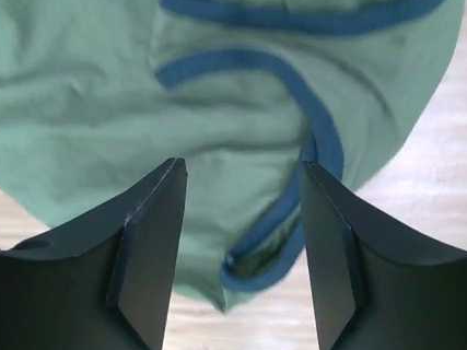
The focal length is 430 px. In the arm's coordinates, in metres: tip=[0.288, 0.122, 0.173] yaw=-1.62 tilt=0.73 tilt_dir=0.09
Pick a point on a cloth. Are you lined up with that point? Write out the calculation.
Cloth: pixel (106, 19)
Going straight down, the gripper lands at: (269, 110)
Gap right in the picture ≈ -0.115 m
Gap up in the picture ≈ 0.062 m
Picture right, in the arm's axes = (cos(yaw), sin(yaw)) = (cos(-1.62), sin(-1.62)) = (-0.049, -0.999)
Picture up, in the arm's axes = (-sin(yaw), cos(yaw)) = (0.999, -0.049)
Move = gap right * picture right + gap up * picture up = -0.115 * (-0.049, -0.999) + 0.062 * (0.999, -0.049) = (0.068, 0.112) m
Goal = tip + move = (0.288, 0.122) + (0.068, 0.112) = (0.356, 0.234) m
Length of the move = sqrt(0.068^2 + 0.112^2) = 0.131 m
Lined up (within 0.02 m)? 0.131 >= 0.02, so no
